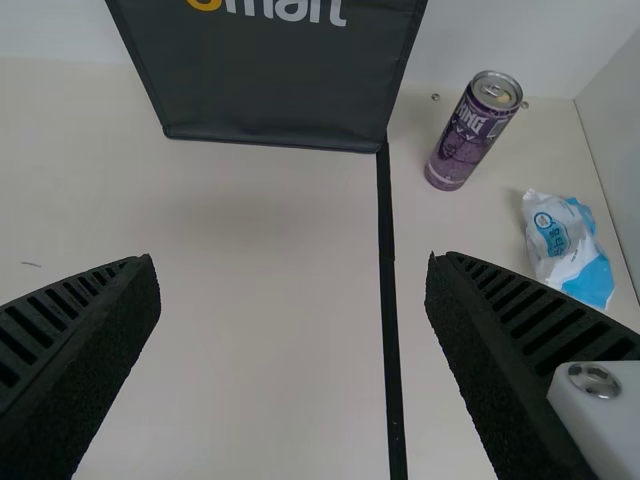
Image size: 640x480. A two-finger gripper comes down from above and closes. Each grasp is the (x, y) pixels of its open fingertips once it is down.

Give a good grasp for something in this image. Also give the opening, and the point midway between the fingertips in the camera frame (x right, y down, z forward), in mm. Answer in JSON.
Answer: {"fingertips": [[451, 94], [516, 128]], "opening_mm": 79, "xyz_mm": [178, -140, 428]}

